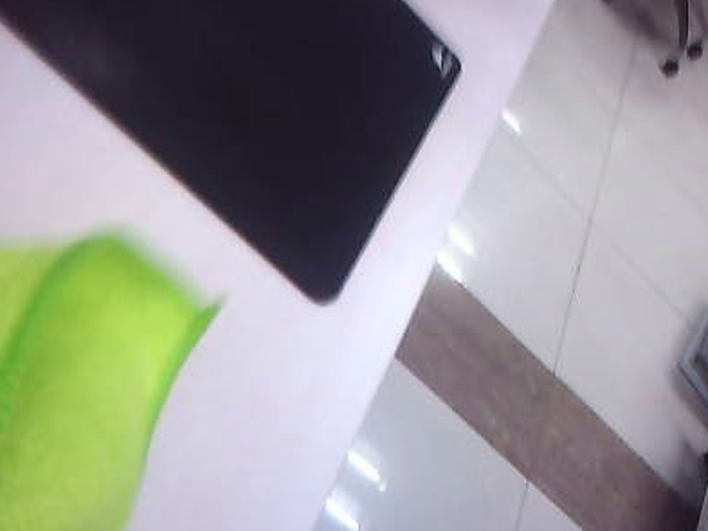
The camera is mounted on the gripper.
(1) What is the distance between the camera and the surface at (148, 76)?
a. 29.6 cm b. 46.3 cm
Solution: b.
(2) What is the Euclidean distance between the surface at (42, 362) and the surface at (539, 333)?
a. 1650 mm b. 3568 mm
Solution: a.
